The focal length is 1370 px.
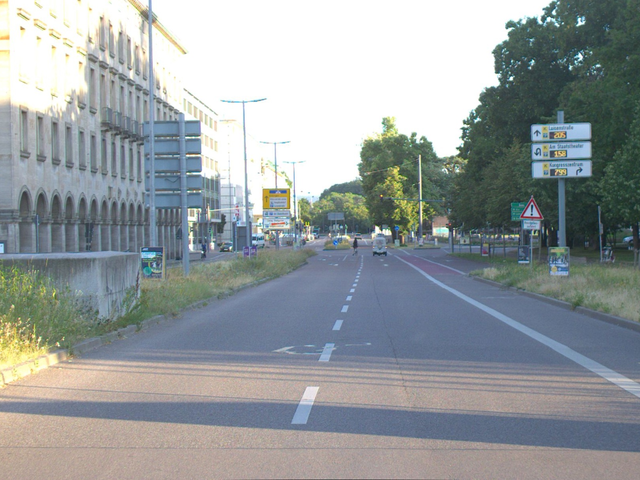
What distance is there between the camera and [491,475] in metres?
8.93

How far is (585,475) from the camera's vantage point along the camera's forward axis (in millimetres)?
8929

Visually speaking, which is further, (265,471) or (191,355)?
(191,355)

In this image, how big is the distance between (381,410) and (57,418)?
291 centimetres

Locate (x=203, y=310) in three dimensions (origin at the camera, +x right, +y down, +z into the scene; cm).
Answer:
(-243, 146, 2862)

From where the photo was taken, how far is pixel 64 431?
436 inches

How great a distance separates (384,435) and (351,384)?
4044 mm

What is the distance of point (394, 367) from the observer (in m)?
17.1

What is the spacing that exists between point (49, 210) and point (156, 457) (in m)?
64.9

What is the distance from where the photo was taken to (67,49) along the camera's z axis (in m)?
78.3

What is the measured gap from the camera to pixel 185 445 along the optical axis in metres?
10.3

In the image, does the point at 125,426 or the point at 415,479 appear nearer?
the point at 415,479

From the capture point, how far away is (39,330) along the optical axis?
57.2ft

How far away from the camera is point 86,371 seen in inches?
645

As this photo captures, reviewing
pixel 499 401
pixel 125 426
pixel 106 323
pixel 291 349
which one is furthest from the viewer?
pixel 291 349

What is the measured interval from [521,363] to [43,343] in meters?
6.13

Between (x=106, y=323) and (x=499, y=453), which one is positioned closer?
(x=499, y=453)

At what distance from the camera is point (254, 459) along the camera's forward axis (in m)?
9.59

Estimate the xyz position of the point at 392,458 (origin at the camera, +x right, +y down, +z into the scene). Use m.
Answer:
(0.50, 1.52, 9.60)

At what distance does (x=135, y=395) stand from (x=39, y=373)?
1.47m

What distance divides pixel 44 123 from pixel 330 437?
63799mm

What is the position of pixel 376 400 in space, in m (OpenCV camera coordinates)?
(0.55, 1.55, 13.40)

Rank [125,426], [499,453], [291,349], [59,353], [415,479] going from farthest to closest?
1. [291,349]
2. [59,353]
3. [125,426]
4. [499,453]
5. [415,479]
